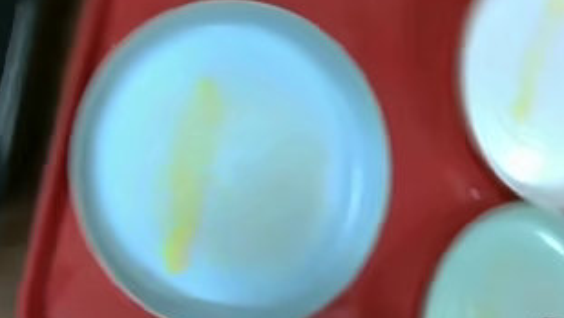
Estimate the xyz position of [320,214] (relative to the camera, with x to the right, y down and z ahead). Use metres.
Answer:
(0.022, 0.034, 0.363)

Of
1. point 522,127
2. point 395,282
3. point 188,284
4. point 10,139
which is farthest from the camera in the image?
point 522,127

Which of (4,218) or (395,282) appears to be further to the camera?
(395,282)

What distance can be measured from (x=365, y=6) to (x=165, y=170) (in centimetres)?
16.8

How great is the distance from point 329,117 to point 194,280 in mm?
126

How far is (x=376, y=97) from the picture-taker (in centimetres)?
38.4

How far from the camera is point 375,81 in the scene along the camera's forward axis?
0.38 meters

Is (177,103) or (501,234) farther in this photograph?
(501,234)

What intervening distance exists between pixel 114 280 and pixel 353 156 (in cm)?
15.8

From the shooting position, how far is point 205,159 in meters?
0.34

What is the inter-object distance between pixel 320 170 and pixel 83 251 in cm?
14.6

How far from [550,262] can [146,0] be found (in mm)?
323

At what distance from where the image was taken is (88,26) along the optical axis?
0.30 m

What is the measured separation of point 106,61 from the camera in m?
0.30

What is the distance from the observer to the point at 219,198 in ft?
1.11

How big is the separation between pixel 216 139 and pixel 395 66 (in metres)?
0.13

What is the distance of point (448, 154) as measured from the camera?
404 millimetres

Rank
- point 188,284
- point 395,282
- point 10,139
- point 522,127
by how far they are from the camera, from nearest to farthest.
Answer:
point 10,139 < point 188,284 < point 395,282 < point 522,127

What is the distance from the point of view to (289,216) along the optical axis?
1.163ft

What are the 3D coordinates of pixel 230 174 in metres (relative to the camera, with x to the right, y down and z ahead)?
(-0.030, 0.009, 0.341)

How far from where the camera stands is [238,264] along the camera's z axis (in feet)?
1.12

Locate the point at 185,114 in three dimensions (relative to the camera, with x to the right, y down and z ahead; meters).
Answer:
(-0.055, -0.025, 0.332)

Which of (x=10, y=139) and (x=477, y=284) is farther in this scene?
(x=477, y=284)
